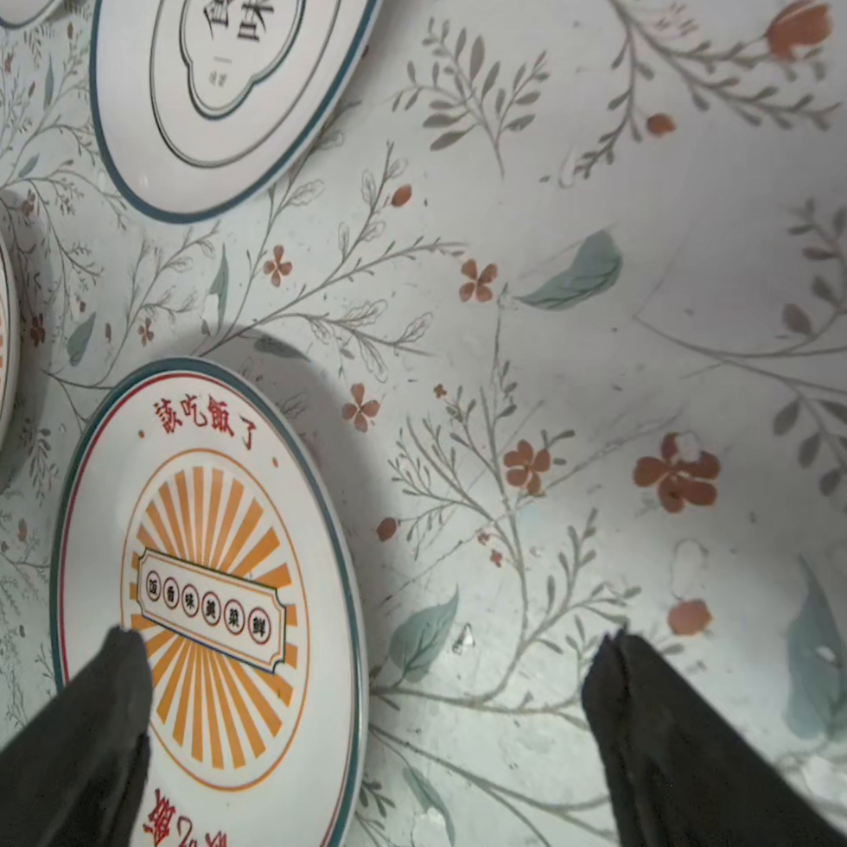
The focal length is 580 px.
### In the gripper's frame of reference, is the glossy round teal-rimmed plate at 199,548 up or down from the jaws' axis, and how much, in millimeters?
79 mm down

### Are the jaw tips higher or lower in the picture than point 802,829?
higher

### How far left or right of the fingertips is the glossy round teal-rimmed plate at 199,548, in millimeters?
71 mm left

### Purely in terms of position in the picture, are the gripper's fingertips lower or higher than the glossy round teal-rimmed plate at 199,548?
lower

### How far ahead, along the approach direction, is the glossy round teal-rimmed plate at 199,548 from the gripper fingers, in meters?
approx. 0.104 m

